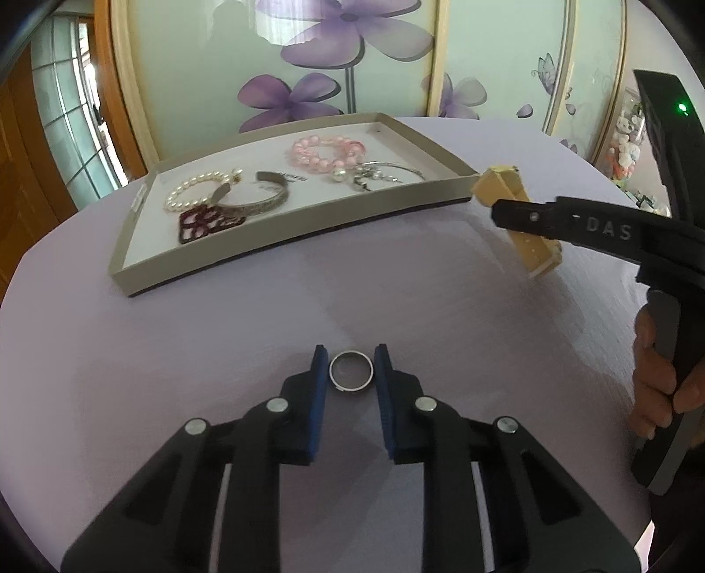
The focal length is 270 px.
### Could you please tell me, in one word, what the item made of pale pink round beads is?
Bracelet

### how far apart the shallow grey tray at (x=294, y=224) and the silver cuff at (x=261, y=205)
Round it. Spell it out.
Two inches

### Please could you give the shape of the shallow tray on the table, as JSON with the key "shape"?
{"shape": "rectangular"}

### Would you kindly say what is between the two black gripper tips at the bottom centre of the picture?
A silver ring

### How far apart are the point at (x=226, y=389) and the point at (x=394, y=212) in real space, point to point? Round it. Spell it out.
Seven inches

